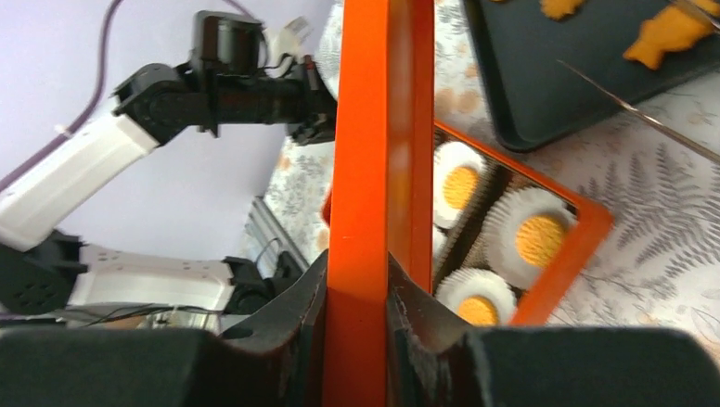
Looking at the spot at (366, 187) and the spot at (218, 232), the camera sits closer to the spot at (366, 187).
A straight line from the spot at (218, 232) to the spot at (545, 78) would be 75 centimeters long.
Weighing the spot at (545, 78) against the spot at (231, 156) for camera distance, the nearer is the spot at (545, 78).
